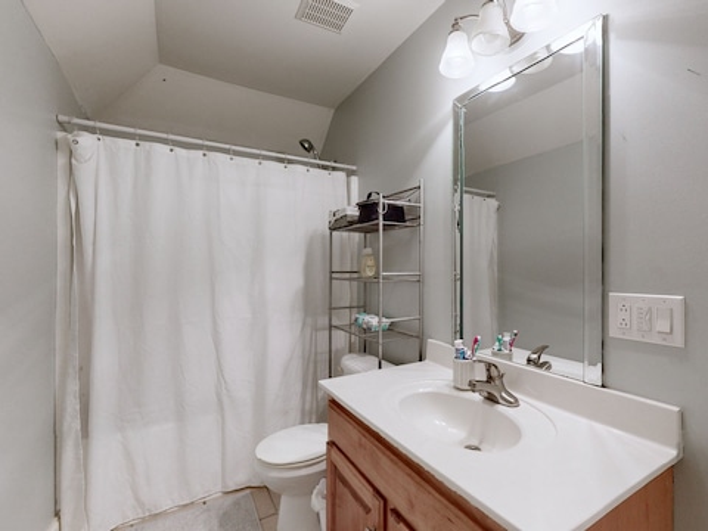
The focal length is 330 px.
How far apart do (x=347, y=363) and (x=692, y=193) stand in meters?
1.57

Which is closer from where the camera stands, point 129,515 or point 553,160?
point 553,160

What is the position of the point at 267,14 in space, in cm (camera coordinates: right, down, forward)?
(-38, -117, 160)

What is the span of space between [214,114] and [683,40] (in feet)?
8.01

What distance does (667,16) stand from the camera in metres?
0.72

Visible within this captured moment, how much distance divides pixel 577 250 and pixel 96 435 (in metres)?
2.18

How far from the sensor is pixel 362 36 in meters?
1.68

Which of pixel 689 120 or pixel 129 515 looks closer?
pixel 689 120

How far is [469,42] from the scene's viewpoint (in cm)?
114

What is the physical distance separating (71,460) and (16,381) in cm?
63

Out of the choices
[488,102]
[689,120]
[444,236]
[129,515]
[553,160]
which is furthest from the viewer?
[129,515]

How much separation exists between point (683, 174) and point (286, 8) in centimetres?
167

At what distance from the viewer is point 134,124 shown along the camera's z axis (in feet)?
7.69

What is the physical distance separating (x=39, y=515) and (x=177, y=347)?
2.52 feet

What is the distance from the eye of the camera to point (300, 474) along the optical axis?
1414mm

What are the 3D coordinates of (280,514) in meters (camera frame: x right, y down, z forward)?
(-0.30, 1.09, 1.50)

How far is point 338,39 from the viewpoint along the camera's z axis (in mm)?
1723

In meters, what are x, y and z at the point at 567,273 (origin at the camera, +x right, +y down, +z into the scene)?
(0.66, 0.03, 0.95)

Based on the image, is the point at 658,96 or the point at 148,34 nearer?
the point at 658,96

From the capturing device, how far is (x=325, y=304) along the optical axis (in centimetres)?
216

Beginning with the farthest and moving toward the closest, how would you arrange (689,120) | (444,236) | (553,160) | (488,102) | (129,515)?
(129,515) → (444,236) → (488,102) → (553,160) → (689,120)

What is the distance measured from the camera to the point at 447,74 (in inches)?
48.4

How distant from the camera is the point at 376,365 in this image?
1.76 m
